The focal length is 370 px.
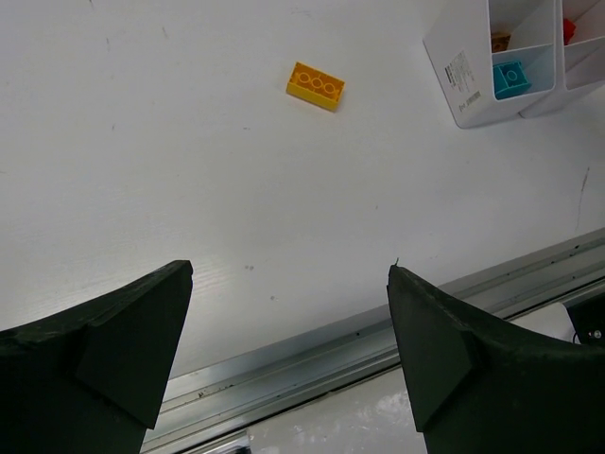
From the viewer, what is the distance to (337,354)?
40.1 cm

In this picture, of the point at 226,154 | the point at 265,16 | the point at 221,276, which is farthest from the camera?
the point at 265,16

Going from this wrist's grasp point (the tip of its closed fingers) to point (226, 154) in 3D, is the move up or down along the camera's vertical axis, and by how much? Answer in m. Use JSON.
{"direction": "up", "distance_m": 0.101}

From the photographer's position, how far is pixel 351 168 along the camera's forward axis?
17.42 inches

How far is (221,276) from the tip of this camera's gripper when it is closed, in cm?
25.2

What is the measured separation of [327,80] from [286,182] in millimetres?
134

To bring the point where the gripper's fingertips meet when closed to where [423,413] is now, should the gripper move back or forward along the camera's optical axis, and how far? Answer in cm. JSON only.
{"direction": "back", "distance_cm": 4.5}

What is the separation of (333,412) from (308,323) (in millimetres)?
92

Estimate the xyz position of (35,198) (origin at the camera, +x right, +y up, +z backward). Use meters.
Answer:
(-0.266, 0.032, -0.366)

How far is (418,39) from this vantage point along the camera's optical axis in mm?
503

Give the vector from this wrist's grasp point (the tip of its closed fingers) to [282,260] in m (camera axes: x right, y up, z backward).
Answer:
(-0.016, -0.016, -0.254)

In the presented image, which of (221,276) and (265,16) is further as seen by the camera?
(265,16)

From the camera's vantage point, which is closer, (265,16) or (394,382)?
(394,382)

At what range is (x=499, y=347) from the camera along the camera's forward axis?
0.067 metres

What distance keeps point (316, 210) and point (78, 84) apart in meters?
0.292

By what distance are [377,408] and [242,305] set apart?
179 millimetres

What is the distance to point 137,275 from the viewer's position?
371 mm

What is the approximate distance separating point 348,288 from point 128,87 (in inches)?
12.99

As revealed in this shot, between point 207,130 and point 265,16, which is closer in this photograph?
point 207,130

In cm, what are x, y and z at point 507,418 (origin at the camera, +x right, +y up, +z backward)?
(3.6, -3.3, -6.5)

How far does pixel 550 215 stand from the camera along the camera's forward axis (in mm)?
488

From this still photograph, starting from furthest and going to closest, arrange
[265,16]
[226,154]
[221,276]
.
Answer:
[265,16] → [226,154] → [221,276]

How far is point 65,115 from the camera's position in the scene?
38.8cm

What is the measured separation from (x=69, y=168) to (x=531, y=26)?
549 millimetres

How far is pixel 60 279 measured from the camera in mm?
355

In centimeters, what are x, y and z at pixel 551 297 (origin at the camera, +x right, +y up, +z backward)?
(31.9, -8.6, -47.0)

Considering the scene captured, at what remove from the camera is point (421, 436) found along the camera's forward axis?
107mm
